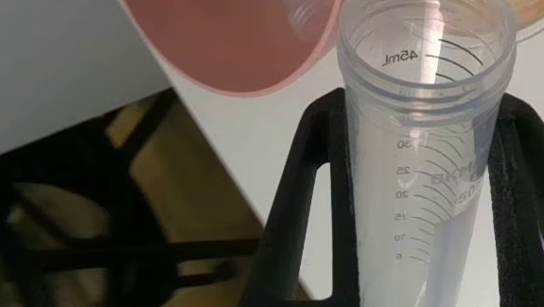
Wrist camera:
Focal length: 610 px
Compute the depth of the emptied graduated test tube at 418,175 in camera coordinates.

4.5 in.

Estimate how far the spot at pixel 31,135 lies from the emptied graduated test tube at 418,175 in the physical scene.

28.8 in.

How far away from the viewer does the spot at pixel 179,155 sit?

70.2 in.

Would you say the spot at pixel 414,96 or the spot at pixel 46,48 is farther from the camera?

The spot at pixel 46,48.

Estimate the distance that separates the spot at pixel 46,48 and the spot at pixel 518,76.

18.3 in.

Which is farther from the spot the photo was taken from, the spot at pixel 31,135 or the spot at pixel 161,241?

The spot at pixel 161,241.

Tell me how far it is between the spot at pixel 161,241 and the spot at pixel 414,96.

43.0 in.

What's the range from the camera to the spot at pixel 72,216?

41.6 in.

